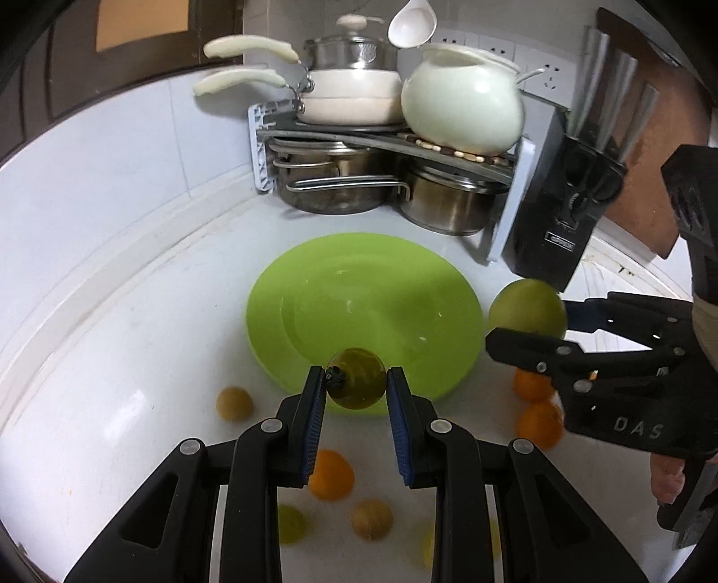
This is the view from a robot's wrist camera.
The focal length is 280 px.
**Question:** distance camera the green plate located at [314, 287]
Reply in plain English.
**Answer:** The green plate located at [314, 287] has a depth from the camera of 28.2 cm.

**Question:** Tell me: the white kettle-like pot located at [462, 108] or the small dark green fruit located at [357, 379], which is nearer the camera? Reply in plain English.
**Answer:** Depth-wise, of the white kettle-like pot located at [462, 108] and the small dark green fruit located at [357, 379], the nearer is the small dark green fruit.

**Question:** Which is farther away in this picture, the black knife block located at [561, 215] or point [502, 100]? Reply in plain English.
**Answer:** For the black knife block located at [561, 215] versus point [502, 100], the deeper object is the black knife block located at [561, 215].

**Question:** What is the distance between the camera and the white pan located at [350, 97]? Reply in plain English.
**Answer:** The white pan located at [350, 97] sits 28.6 cm from the camera.

**Question:** What's the camera depth reading for point [316, 192]? Reply in plain English.
**Answer:** The camera is separated from point [316, 192] by 36.9 cm.

**Question:** What depth would a depth sensor at the camera report for point [393, 126]? Reply in plain English.
**Answer:** Point [393, 126] appears at a camera distance of 31.9 cm.

